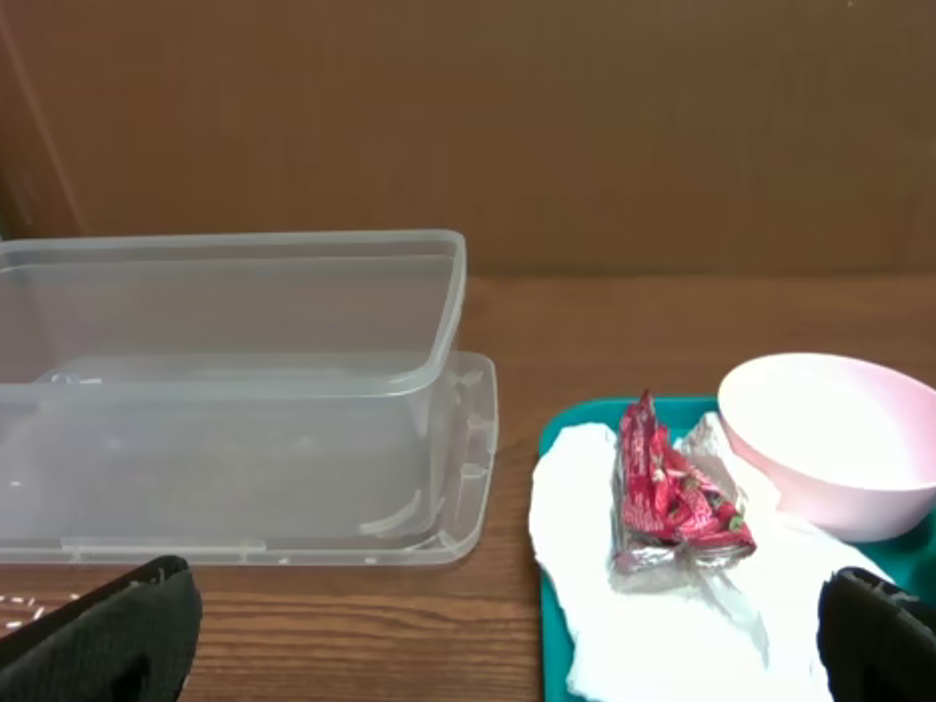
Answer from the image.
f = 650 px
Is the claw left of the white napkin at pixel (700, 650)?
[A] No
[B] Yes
[B] Yes
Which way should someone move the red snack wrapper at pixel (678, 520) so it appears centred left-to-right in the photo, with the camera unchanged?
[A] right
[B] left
[B] left
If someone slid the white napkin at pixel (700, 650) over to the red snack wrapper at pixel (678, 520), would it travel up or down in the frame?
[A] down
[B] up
[B] up
